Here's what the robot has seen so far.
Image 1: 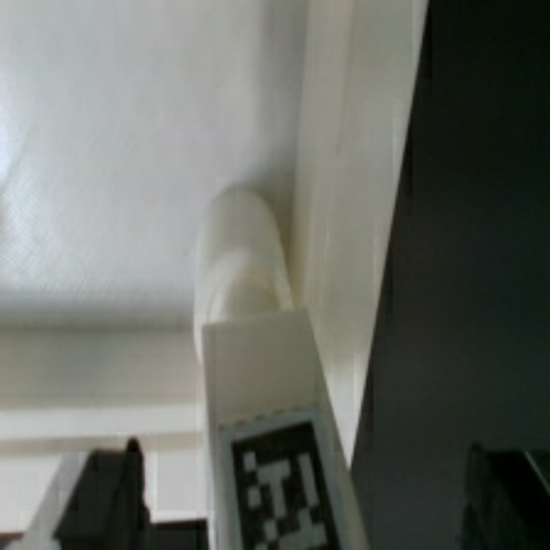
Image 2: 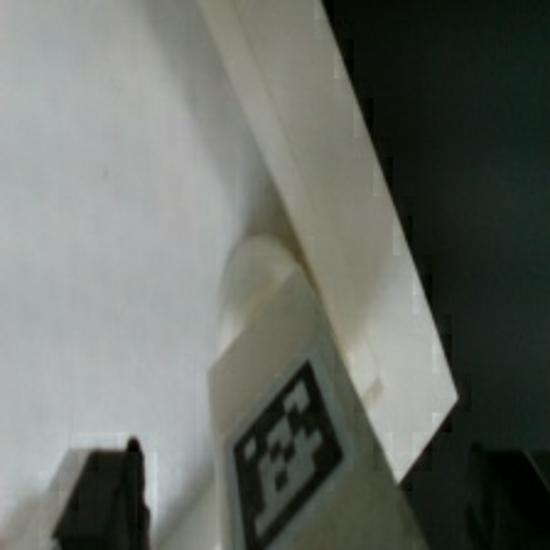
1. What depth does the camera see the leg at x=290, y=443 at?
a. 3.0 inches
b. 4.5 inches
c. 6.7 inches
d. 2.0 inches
a
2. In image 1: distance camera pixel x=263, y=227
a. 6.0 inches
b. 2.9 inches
a
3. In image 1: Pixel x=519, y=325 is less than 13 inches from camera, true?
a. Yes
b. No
a
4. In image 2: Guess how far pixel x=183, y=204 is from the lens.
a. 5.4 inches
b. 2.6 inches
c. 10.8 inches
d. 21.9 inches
a
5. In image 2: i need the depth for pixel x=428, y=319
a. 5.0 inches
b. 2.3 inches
a
